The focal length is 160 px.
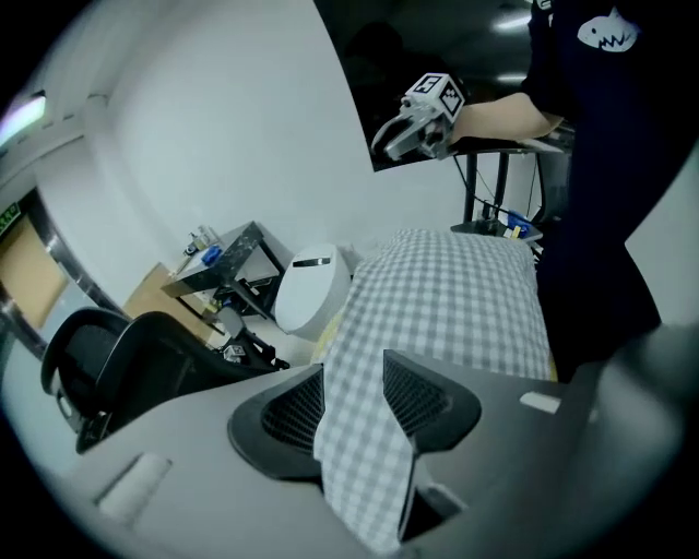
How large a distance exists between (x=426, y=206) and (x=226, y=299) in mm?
1859

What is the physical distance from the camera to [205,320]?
52.03 inches

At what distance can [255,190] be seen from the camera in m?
0.93

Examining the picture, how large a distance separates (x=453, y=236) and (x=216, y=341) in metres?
2.25

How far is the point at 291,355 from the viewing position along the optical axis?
3.878ft

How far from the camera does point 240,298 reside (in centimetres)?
128.5

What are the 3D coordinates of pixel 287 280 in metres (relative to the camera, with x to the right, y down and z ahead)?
(-0.424, 0.034, 1.063)

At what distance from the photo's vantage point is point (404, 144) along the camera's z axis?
0.753 feet

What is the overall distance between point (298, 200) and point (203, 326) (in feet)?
5.91

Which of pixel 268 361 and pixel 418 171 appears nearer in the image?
pixel 268 361

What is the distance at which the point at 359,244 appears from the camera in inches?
48.05

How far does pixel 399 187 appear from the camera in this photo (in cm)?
91.1

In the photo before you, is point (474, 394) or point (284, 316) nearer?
point (474, 394)

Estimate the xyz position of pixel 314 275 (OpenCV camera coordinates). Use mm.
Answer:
(-231, 4, 1011)

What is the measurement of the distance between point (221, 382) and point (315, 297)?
617 millimetres

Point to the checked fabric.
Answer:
[459, 296]

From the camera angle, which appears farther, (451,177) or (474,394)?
(451,177)

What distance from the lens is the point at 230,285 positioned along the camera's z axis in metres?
0.86
